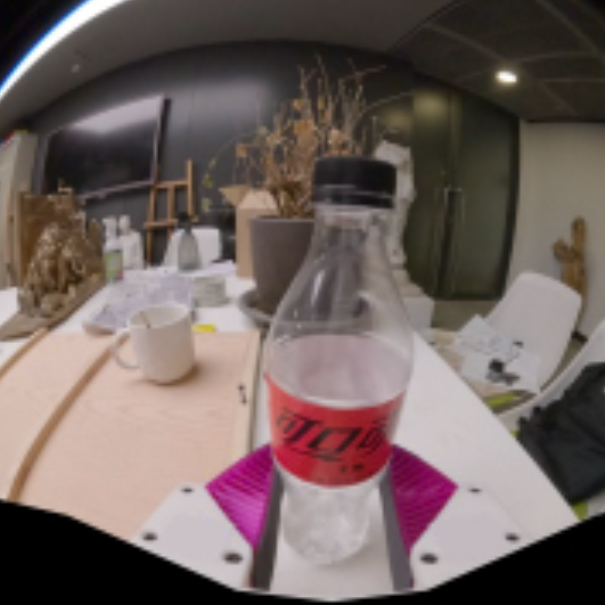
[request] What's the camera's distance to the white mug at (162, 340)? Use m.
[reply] 0.340 metres
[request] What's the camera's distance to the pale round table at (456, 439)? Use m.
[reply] 0.271 metres
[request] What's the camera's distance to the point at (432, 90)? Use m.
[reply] 2.454 metres
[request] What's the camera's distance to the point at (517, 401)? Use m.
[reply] 0.696 metres
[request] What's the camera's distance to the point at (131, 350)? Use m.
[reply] 0.454 metres
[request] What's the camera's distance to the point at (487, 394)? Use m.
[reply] 0.736 metres
